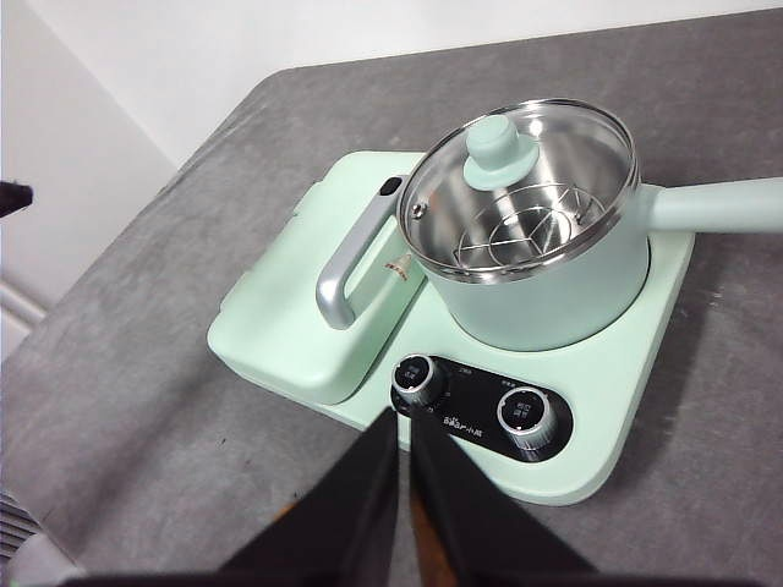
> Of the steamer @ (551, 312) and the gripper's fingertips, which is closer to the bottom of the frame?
The gripper's fingertips.
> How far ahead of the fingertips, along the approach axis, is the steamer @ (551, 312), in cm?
21.1 cm.
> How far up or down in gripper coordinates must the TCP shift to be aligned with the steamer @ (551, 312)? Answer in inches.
Down: 2.5 in.
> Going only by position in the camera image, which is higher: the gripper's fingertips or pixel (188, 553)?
The gripper's fingertips.
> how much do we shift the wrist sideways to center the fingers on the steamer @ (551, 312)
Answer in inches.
Right: 3.6 in.
